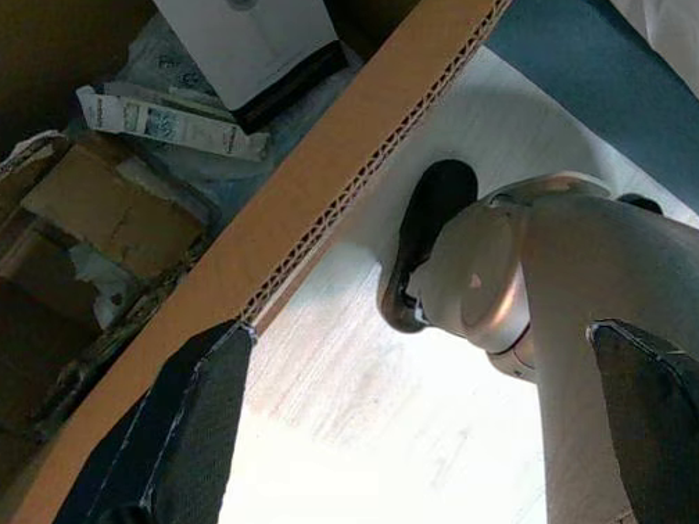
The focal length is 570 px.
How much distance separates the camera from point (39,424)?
It's about 437 mm away.

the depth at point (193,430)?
Roughly 80 mm.

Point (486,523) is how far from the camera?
That's 680 mm.

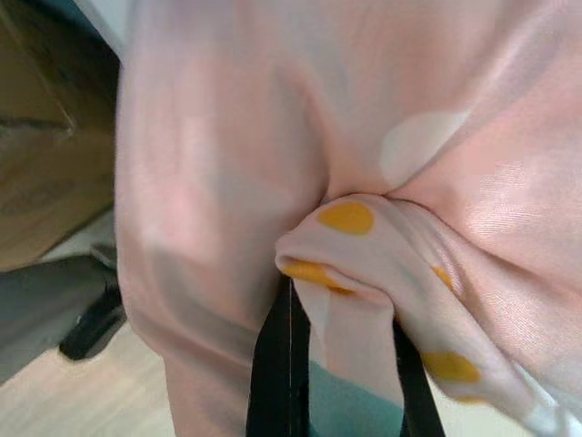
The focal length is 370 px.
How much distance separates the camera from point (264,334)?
It's about 69 mm away.

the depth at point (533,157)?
Roughly 71 mm.

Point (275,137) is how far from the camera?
That's 79 mm.

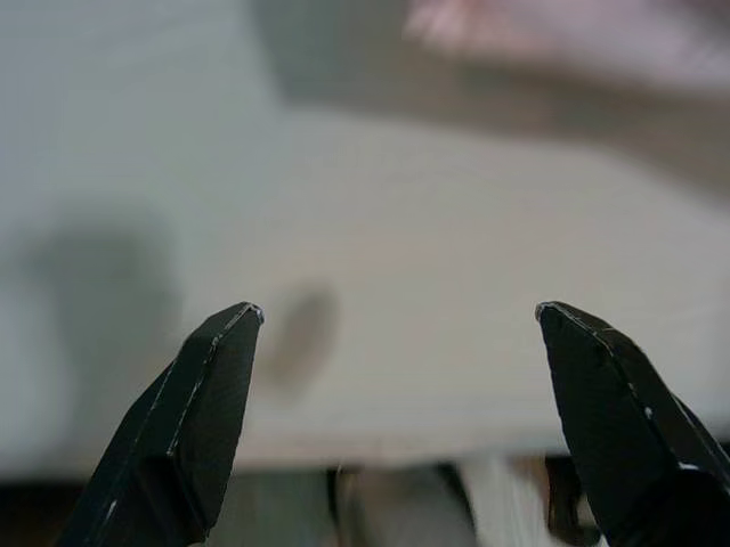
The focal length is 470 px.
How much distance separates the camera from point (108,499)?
It's about 60 mm away.

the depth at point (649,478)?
Roughly 69 mm.

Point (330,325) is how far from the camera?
That's 216 mm.

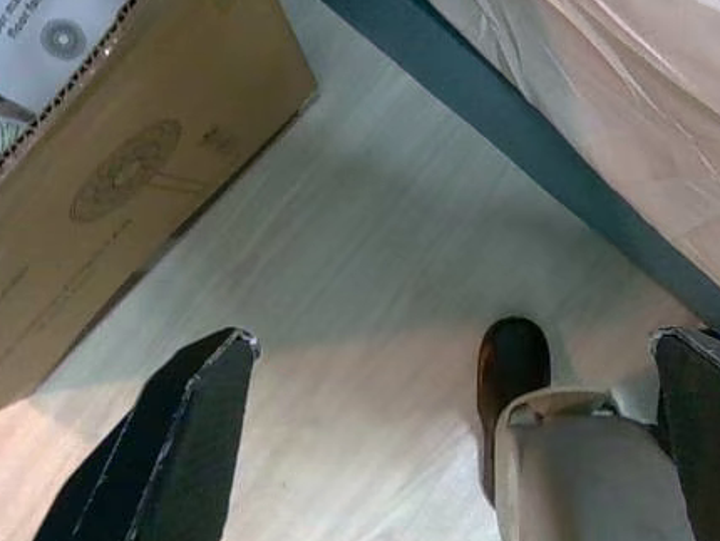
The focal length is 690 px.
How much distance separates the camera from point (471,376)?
It's about 636 mm away.

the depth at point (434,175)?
Roughly 636 mm.

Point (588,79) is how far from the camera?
That's 334 mm.

